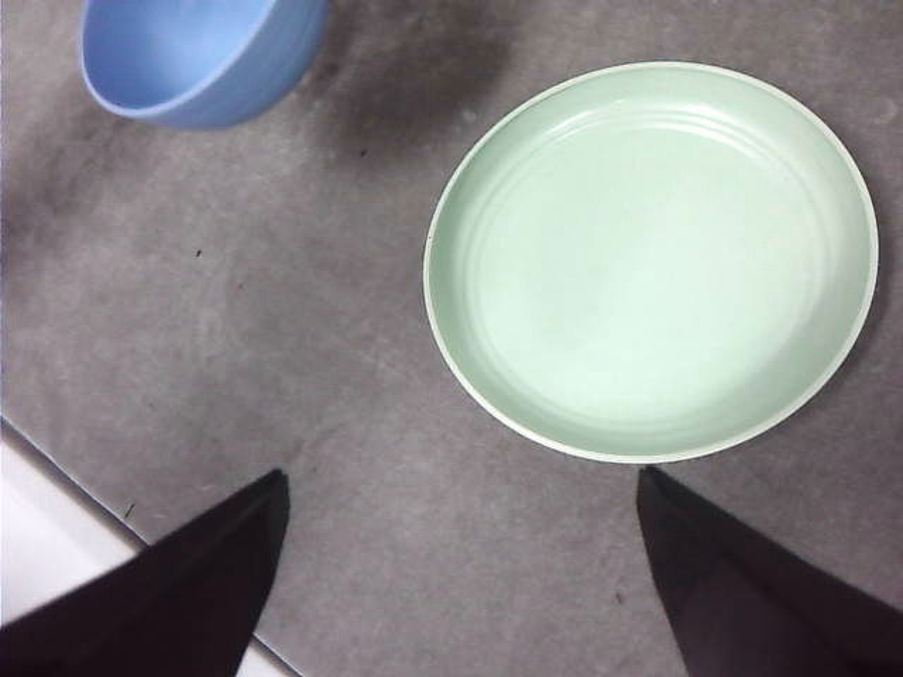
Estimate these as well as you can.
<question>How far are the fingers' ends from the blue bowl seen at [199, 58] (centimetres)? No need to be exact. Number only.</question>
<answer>32</answer>
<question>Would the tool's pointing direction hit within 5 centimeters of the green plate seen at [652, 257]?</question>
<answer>Nope</answer>
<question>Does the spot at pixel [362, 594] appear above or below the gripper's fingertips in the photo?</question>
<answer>Below</answer>
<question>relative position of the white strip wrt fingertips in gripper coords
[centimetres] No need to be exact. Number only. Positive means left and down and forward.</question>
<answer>[23, 17, 19]</answer>
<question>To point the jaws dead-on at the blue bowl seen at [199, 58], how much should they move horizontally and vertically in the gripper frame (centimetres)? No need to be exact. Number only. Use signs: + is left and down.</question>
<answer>[14, -9]</answer>
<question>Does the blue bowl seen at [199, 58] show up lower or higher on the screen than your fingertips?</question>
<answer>Higher</answer>
